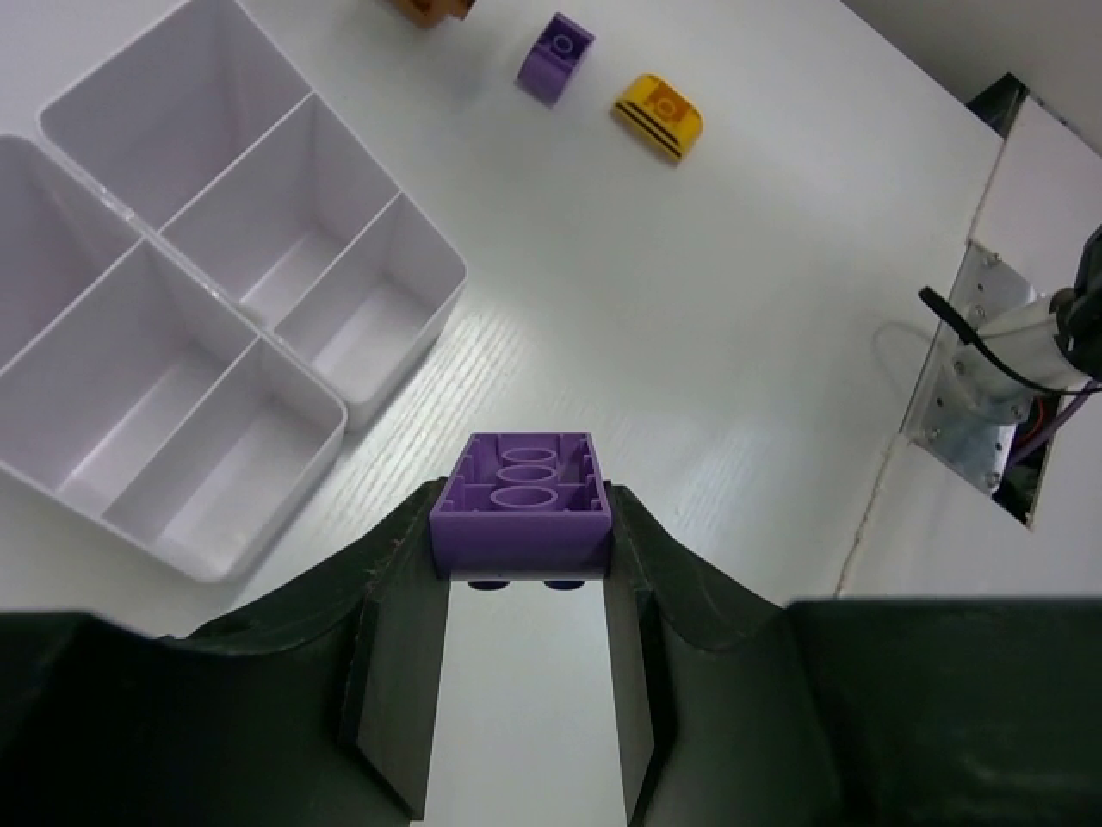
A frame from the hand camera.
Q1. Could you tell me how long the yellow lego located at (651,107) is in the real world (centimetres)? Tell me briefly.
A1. About 5.9 cm, I think.

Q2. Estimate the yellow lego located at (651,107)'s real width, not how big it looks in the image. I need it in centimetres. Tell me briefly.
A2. Something like 3.9 cm.

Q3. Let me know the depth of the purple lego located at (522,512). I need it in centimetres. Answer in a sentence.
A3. It's 12.1 cm away.

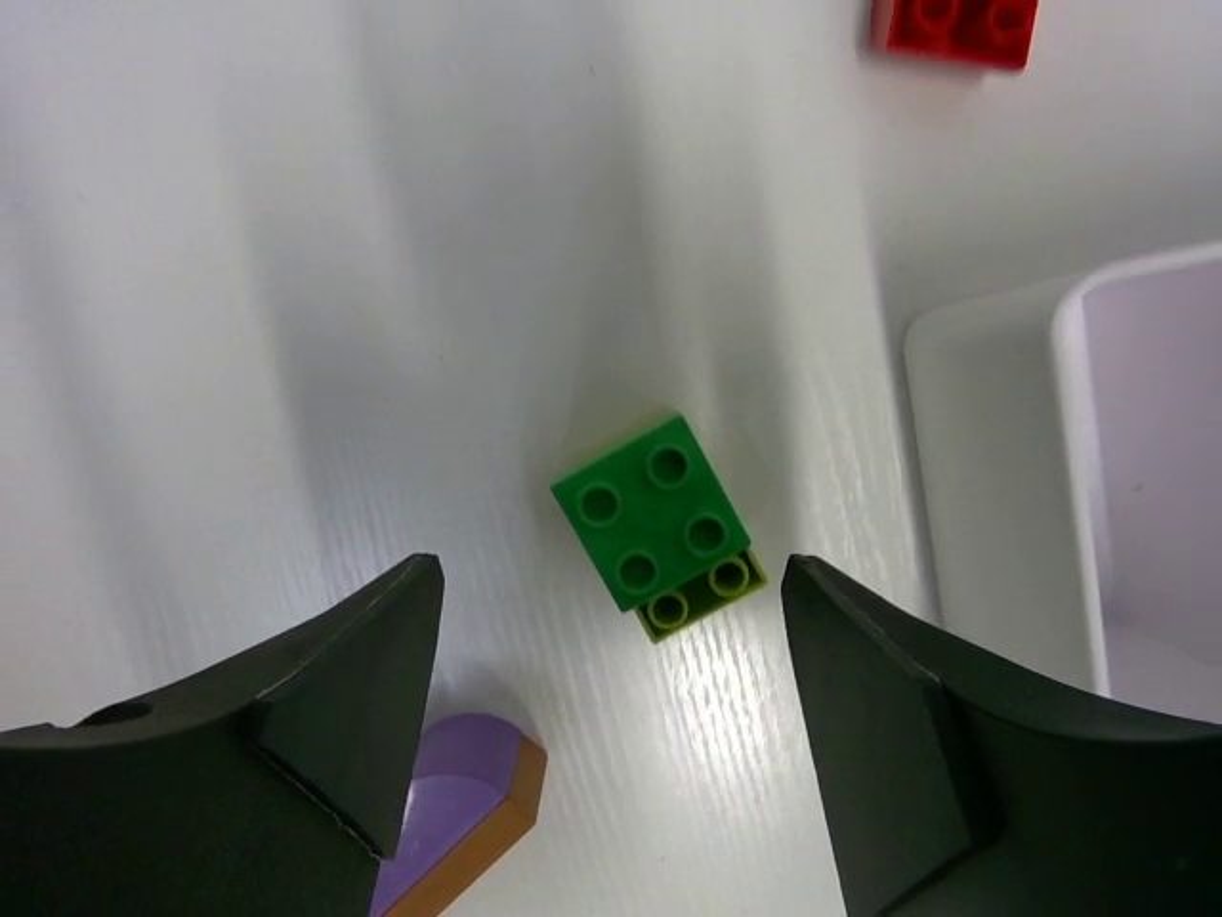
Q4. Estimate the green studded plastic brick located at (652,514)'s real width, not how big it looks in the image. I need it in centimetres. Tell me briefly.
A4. Something like 3.0 cm.

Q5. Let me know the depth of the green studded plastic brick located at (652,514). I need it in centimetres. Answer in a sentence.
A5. It's 15.5 cm away.

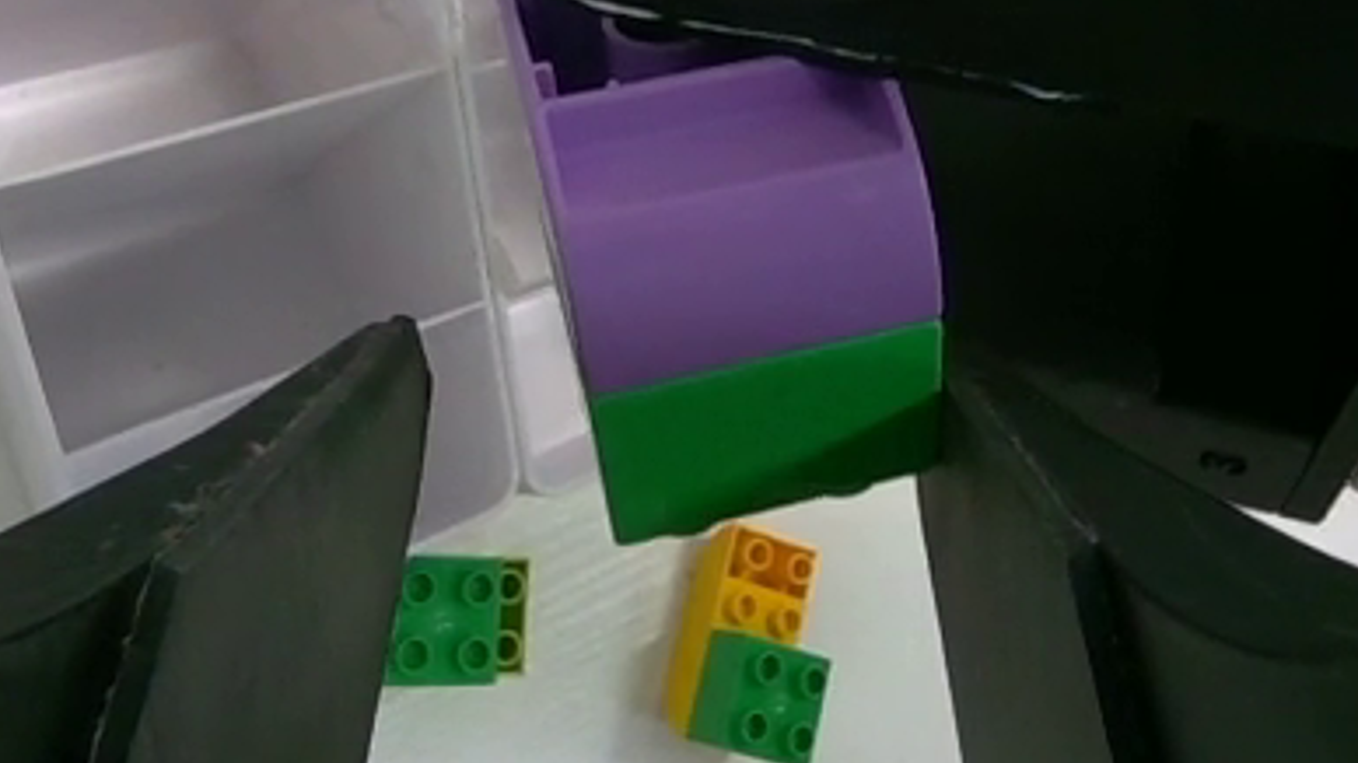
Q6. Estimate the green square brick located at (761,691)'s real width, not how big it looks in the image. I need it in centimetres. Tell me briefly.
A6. Something like 3.6 cm.

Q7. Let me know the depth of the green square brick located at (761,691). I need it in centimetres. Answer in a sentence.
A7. It's 38.7 cm away.

